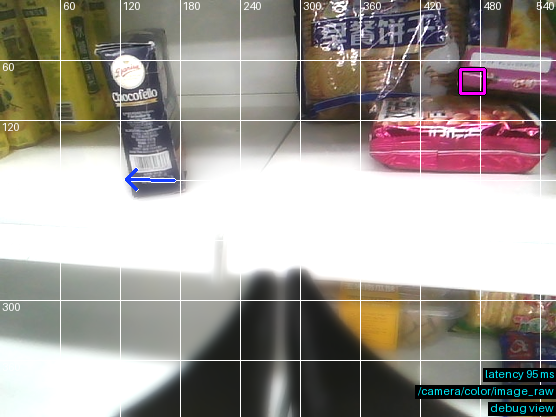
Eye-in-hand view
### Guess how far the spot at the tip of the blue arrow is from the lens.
~15.8 inches

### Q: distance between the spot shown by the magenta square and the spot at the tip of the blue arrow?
~12.7 inches

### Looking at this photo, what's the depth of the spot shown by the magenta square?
~14.5 inches

